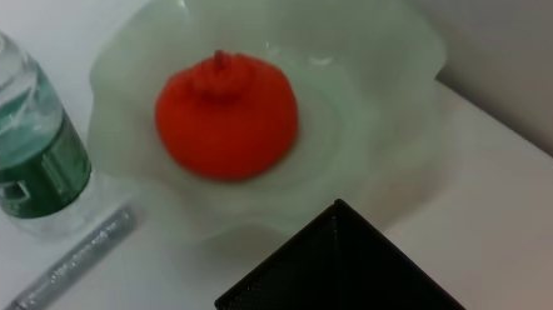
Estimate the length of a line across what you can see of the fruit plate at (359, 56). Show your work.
Actual span ≈ 20.0 cm
Edges: (93, 109), (432, 86)
Span in pixels = √((432 - 93)² + (109 - 86)²) = 340 px
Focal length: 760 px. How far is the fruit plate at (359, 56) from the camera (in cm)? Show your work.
Depth = focal length × actual span / span in pixels = 760 × 20.0 / 340 = 44.7 cm
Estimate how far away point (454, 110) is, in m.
0.483
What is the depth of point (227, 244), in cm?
44.3
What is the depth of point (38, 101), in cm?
39.1
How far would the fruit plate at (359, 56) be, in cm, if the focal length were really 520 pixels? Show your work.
Depth = focal length × actual span / span in pixels = 520 × 20.0 / 340 = 30.6 cm
